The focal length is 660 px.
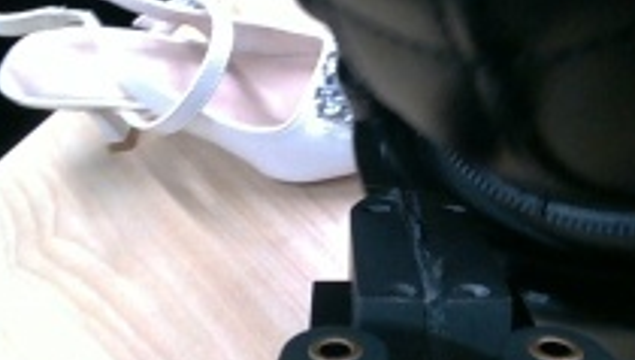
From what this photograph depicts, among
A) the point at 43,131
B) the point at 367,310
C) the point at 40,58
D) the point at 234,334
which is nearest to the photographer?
the point at 367,310

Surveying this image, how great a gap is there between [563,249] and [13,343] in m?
0.30

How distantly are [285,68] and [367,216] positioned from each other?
0.785 ft

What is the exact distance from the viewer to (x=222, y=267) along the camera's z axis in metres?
0.30

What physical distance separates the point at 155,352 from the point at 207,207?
0.07 metres

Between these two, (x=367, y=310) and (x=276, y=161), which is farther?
(x=276, y=161)

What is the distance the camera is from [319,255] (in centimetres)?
28.1

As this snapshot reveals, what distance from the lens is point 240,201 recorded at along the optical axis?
0.32m

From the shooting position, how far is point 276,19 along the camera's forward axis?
0.39m

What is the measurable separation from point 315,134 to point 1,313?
191 millimetres

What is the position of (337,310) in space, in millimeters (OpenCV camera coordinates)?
(3, 18, 92)

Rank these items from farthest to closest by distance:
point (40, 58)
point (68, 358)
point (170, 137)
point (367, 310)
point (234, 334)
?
point (170, 137) → point (40, 58) → point (68, 358) → point (234, 334) → point (367, 310)

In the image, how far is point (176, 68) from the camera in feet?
0.99

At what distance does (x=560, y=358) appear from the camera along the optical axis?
70mm

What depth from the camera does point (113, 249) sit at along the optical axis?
1.086 ft

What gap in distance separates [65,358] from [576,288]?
26.6cm

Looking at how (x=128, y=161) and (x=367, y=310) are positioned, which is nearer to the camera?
(x=367, y=310)

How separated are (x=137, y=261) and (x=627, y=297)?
26.4 cm

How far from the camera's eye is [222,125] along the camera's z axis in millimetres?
284

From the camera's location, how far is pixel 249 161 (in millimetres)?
304

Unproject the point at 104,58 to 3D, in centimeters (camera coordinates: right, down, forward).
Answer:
(-9.6, -5.5, 30.7)

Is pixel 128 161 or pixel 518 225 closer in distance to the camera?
pixel 518 225

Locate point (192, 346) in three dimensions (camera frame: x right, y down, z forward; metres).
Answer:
(-0.053, 0.071, 0.279)
